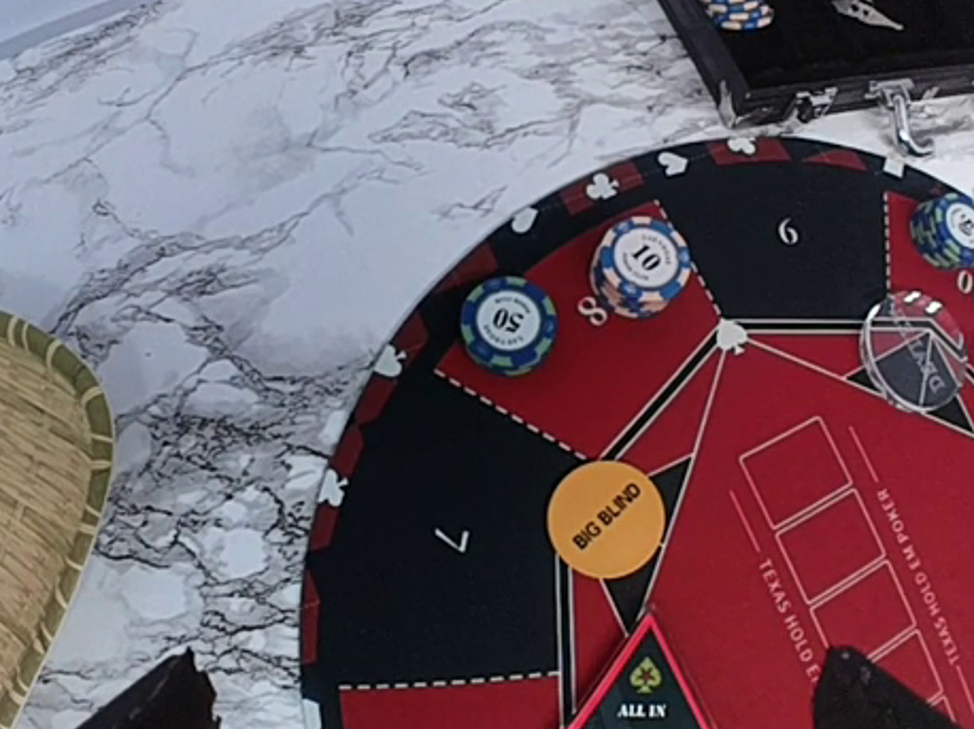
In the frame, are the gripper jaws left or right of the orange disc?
Left
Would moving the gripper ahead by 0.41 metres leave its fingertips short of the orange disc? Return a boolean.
False
